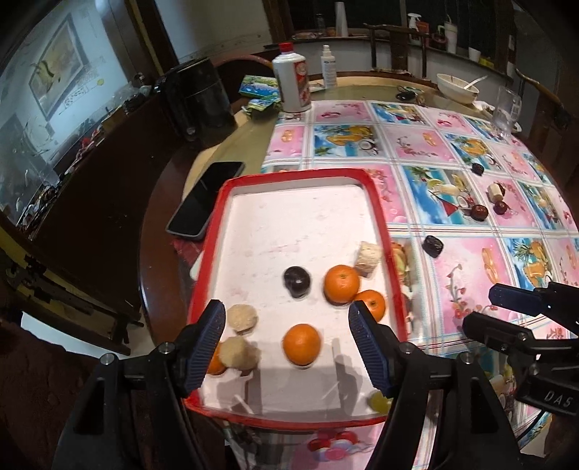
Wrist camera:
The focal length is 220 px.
What's the distance to the red-rimmed white rectangular tray seen at column 376, row 202 from the camera position in centimeters? Write numbers in words. -> twenty-six centimetres
Is the patterned tabletop seen at column 470, row 267 nearer the camera than the spot at pixel column 291, row 102 is? True or false? -> true
distance camera the spot at pixel column 194, row 113
Report lengths in centimeters. Write numbers in words. -> forty-four centimetres
Would the green grape seen at column 379, row 402 be farther from the viewpoint than the spot at pixel column 134, row 216? True or false? -> false
What distance separates the spot at pixel column 346, row 97 from the camera in centimeters? Write numbers in words. -> fifty-one centimetres
